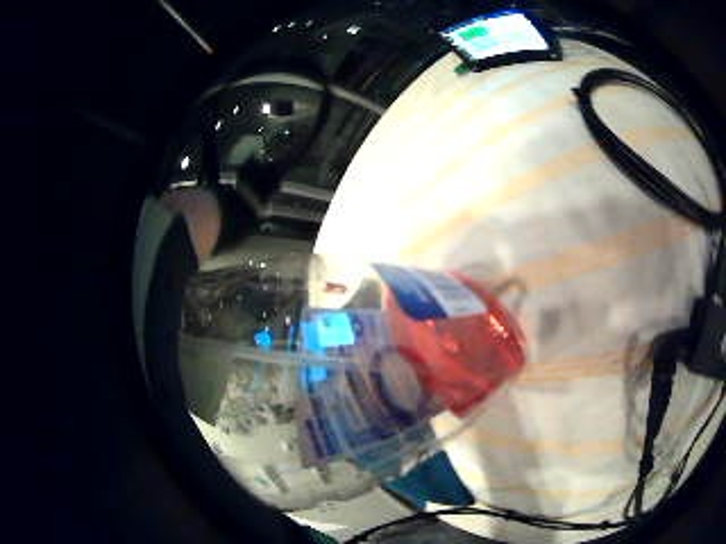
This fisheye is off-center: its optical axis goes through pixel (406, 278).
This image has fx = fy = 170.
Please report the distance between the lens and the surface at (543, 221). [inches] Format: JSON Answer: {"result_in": 3}
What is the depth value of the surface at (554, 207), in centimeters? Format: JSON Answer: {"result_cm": 8}
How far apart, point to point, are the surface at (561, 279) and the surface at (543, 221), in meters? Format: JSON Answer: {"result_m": 0.04}
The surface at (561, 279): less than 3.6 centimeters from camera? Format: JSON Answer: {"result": false}
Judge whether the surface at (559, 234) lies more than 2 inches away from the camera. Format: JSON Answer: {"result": true}
